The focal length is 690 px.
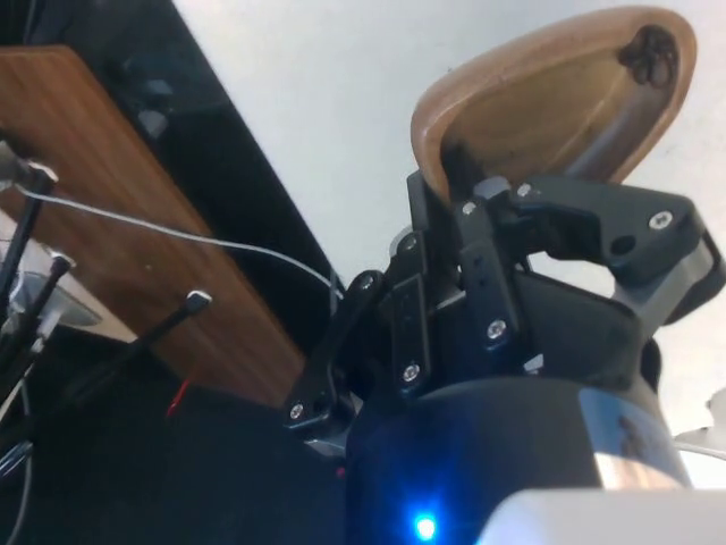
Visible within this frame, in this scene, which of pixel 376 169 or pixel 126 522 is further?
pixel 126 522

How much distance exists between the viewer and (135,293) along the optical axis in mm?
1076

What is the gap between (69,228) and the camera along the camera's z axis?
96.3cm

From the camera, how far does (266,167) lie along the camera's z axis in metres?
0.59

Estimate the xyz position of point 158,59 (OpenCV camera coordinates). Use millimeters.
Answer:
(-170, -184, 568)

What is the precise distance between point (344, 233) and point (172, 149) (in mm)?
210

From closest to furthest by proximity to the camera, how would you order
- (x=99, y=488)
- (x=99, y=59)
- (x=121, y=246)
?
(x=99, y=59) → (x=121, y=246) → (x=99, y=488)

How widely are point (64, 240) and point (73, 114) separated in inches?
14.16

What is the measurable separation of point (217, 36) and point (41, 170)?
0.46 metres

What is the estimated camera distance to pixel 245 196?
0.69 meters

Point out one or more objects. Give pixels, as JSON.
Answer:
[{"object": "cup", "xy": [556, 95]}]

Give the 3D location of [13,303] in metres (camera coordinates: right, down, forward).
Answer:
(-0.624, 0.033, 1.232)

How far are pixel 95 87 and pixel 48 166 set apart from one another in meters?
0.21

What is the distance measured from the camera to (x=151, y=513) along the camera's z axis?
1.29 metres

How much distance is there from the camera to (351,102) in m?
0.48

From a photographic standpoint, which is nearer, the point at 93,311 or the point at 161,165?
the point at 161,165

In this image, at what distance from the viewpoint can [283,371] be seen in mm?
1107

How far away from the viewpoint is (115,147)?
0.72 m
